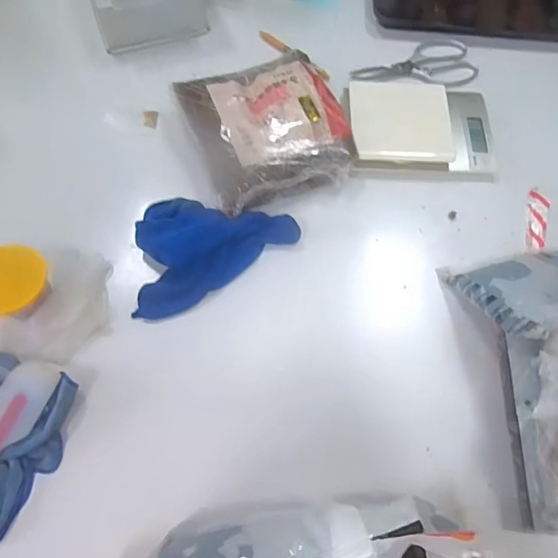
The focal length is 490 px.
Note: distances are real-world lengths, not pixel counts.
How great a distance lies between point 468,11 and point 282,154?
465mm

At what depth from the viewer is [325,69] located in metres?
0.782

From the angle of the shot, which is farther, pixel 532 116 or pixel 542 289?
pixel 532 116

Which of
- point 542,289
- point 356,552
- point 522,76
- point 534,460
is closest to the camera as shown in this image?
point 356,552

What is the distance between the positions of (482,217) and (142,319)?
1.526ft

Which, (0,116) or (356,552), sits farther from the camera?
(0,116)

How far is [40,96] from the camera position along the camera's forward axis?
2.256 feet

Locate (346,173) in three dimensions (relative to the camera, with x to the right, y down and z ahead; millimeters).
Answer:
(88, -138, 640)

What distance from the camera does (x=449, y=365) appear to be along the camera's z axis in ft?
1.865

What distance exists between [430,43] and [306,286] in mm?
488

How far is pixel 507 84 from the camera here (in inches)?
30.23

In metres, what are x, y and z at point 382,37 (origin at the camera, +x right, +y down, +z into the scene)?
(0.169, -0.394, 0.803)

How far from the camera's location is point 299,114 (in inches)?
25.70

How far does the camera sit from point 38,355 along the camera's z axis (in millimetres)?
552

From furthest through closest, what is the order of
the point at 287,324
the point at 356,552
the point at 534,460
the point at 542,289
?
the point at 287,324, the point at 542,289, the point at 534,460, the point at 356,552

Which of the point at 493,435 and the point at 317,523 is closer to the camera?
the point at 317,523

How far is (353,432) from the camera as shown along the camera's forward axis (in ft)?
1.807

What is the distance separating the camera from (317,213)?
644mm

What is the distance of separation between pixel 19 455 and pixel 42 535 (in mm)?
85

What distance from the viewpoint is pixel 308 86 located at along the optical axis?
674mm

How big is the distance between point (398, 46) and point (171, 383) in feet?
2.070

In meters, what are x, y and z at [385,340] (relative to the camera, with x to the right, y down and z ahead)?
(0.125, 0.073, 0.579)

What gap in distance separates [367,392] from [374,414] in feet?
0.084
